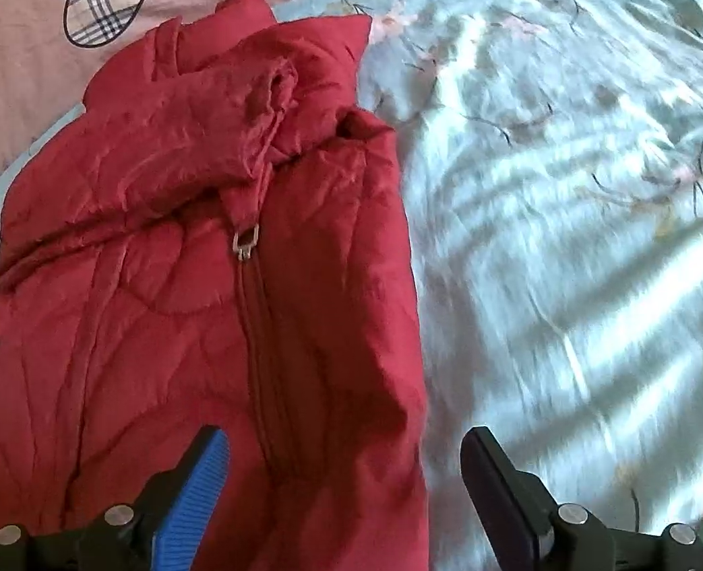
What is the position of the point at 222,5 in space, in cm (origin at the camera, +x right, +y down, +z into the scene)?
(-14.9, -34.0, 40.0)

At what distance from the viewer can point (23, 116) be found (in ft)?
1.664

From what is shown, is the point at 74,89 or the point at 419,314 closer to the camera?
the point at 419,314

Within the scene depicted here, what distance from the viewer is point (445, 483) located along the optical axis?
0.141 m

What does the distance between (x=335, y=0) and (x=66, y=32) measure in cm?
38.9

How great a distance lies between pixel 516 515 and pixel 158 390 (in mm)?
180

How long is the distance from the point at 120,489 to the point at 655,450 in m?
0.236

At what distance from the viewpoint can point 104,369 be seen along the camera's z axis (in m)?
0.219

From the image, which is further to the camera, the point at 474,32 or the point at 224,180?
the point at 474,32

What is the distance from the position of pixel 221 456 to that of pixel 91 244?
29.5cm

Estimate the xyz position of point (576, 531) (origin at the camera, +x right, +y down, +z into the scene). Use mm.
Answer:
(44, 46, 61)

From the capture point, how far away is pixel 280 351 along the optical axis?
176 millimetres

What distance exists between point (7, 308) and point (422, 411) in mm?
432

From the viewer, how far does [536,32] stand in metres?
0.321

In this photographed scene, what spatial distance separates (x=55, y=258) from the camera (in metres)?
0.317

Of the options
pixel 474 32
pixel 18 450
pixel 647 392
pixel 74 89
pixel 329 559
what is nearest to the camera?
pixel 329 559

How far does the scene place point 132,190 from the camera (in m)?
0.279

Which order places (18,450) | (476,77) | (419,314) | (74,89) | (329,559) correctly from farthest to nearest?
(74,89), (476,77), (18,450), (419,314), (329,559)

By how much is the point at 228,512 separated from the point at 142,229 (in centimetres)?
23.9

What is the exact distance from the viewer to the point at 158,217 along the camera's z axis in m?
0.297

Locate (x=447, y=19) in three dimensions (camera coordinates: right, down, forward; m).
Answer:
(0.102, -0.284, 0.366)

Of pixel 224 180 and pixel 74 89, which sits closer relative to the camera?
pixel 224 180

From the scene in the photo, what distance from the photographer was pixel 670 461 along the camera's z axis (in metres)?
0.108
